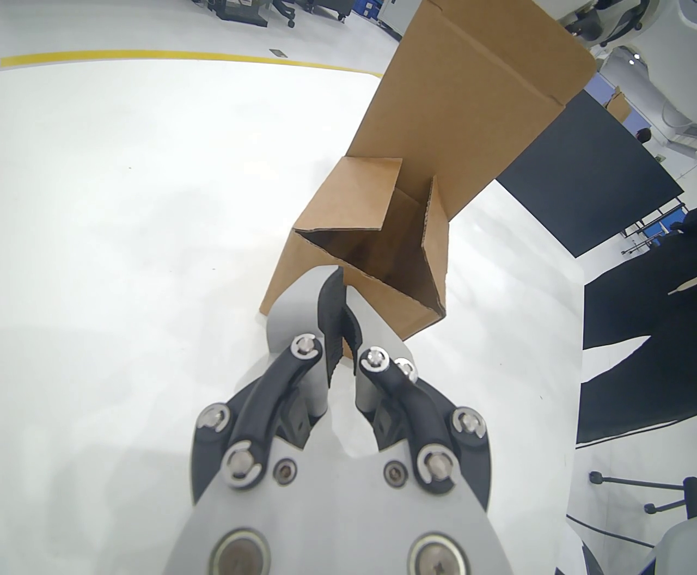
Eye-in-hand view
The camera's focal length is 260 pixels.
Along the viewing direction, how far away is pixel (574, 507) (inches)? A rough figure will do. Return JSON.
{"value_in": 40}

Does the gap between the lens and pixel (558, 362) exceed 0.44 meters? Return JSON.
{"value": false}

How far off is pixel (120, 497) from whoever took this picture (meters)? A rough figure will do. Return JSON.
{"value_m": 0.10}

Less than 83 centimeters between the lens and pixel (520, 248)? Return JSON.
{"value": true}

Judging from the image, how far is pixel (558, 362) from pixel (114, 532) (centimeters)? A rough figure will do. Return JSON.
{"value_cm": 39}

